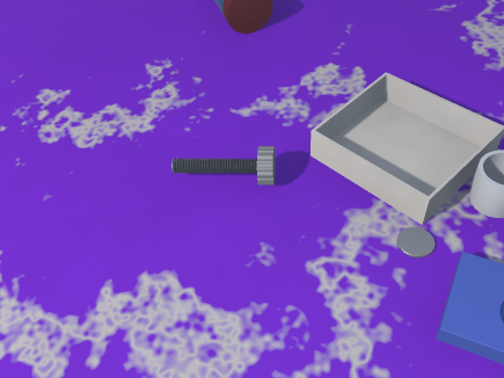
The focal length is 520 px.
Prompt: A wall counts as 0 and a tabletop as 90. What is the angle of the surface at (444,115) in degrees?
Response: 0

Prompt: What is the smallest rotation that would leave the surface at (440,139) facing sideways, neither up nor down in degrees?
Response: 90

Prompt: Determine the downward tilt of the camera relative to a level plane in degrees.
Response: 49

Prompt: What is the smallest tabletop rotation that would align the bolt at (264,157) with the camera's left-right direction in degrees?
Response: 5

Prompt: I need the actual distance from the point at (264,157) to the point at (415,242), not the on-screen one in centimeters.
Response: 11.7

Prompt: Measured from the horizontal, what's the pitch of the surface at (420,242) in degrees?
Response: 0

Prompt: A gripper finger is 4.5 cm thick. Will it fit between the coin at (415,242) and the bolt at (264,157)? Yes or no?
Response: yes

